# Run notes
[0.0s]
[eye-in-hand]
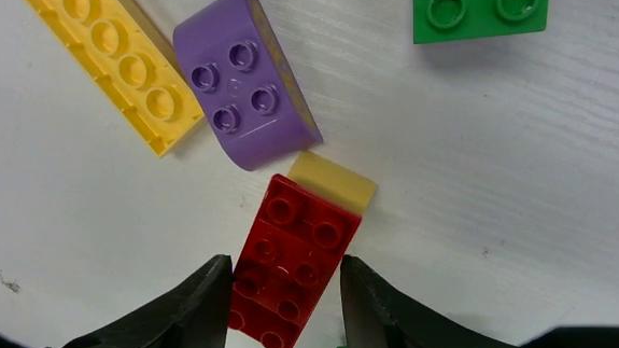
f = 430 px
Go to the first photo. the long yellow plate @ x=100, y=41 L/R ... Left.
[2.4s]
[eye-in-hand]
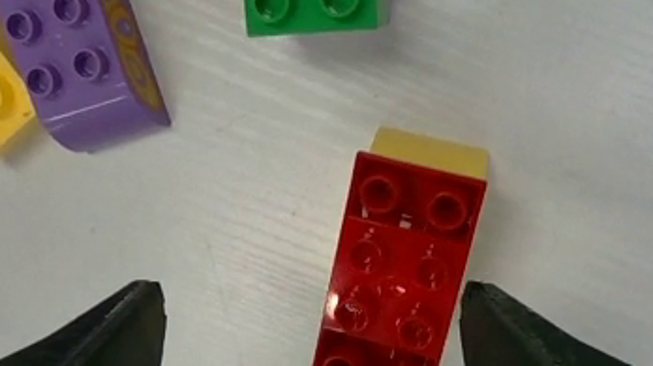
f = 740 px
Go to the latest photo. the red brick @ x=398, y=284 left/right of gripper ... Right.
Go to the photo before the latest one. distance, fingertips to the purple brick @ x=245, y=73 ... 2.6 inches.
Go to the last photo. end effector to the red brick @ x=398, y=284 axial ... 0.8 inches.
